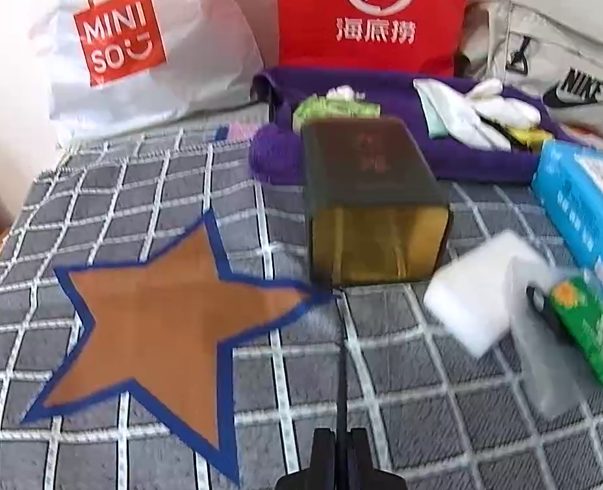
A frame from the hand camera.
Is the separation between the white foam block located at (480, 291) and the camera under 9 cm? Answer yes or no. no
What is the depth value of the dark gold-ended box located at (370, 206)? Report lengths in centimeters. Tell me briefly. Depth: 20.9 cm.
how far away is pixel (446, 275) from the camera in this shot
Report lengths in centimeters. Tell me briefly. Maybe 21.3 cm.
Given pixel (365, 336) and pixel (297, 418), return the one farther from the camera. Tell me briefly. Pixel (365, 336) sits farther back.
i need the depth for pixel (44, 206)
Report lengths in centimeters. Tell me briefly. I'd estimate 32.6 cm.
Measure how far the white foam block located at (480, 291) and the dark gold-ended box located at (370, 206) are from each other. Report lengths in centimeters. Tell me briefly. That's roughly 7.5 cm.
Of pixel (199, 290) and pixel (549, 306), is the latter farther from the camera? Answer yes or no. no
